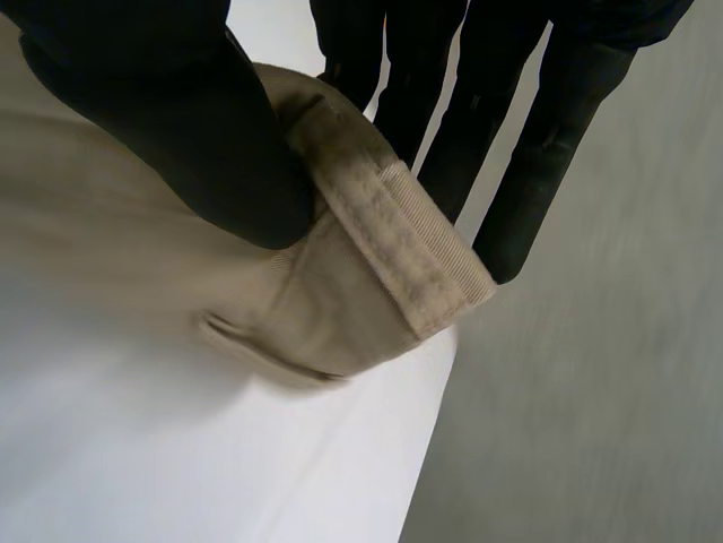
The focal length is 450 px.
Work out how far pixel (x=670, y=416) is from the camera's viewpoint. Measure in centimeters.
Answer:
62.1
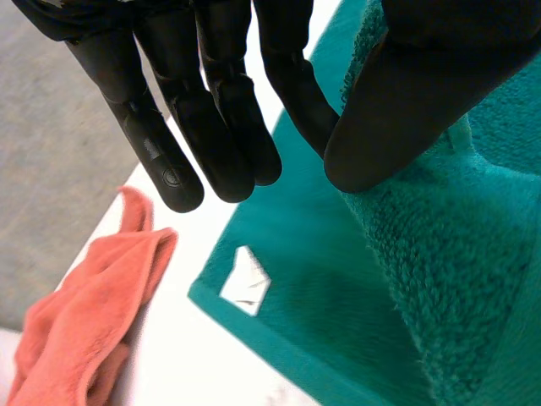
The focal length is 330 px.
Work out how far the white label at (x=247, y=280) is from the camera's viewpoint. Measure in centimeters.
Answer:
26.1
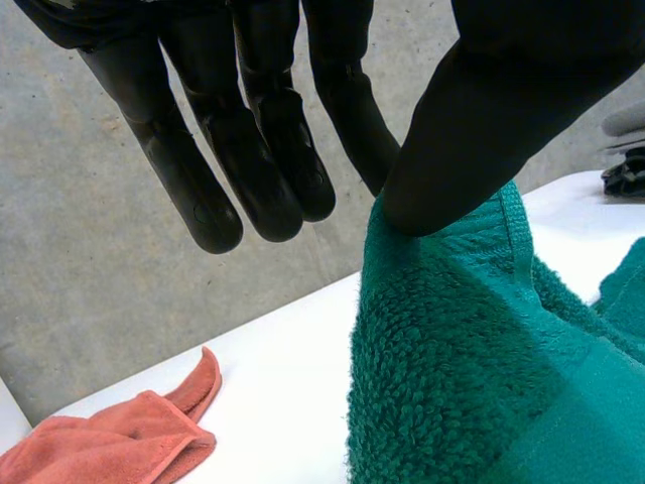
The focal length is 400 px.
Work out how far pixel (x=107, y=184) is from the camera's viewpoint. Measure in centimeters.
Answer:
65.6
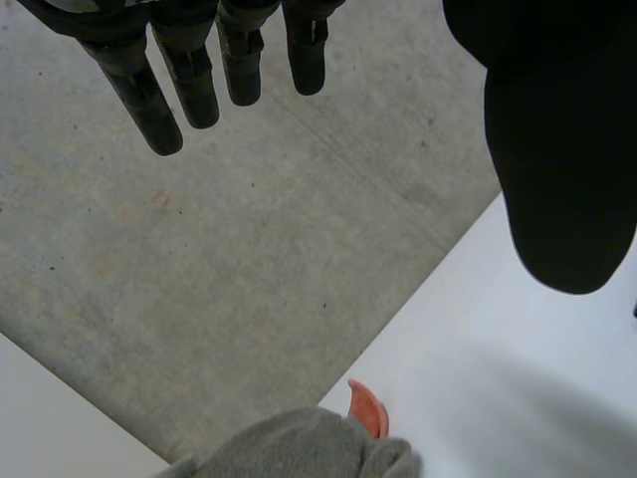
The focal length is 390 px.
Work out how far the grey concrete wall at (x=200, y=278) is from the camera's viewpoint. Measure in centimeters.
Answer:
62.8
